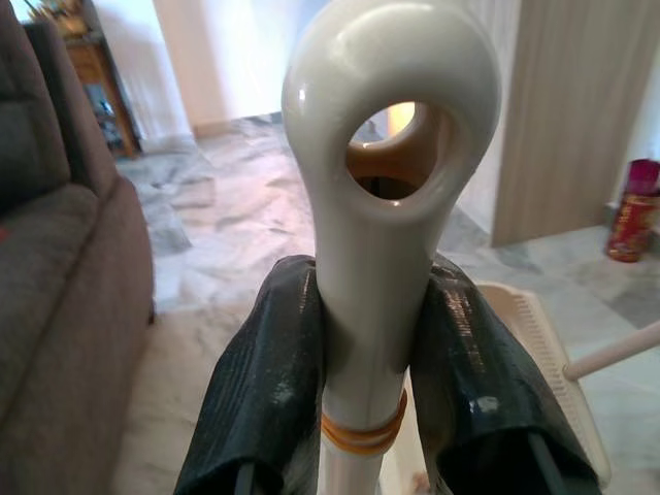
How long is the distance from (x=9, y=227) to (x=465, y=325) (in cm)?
93.0

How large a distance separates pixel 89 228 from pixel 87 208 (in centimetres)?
4.8

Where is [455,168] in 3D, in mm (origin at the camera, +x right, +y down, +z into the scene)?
(18, -12, 63)

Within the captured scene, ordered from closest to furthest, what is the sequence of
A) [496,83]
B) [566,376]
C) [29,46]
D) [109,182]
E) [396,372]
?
[496,83] → [396,372] → [566,376] → [29,46] → [109,182]

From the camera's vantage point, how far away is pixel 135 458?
35.57 inches

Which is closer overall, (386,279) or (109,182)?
(386,279)

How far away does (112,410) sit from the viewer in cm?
80.0

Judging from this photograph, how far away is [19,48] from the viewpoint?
0.78 m

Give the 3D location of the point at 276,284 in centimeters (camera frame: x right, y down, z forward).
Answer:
(-1.1, 0.7, 7.9)

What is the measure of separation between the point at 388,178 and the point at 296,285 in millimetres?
25

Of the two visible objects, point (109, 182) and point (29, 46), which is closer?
point (29, 46)

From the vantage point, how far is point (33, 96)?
800 millimetres

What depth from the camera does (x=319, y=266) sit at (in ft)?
0.24

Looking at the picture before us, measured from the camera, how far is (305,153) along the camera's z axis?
0.06 meters

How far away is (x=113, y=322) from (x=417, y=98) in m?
0.93

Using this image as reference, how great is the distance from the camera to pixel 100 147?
98.5 cm

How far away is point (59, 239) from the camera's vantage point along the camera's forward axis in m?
0.76

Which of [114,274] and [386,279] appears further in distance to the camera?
[114,274]

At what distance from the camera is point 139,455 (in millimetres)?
907

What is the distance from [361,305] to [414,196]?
0.02 meters

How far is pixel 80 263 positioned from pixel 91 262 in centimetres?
2.4

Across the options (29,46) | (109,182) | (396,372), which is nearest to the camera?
(396,372)

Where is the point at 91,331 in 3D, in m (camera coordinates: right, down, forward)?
(-0.458, 0.155, 0.779)
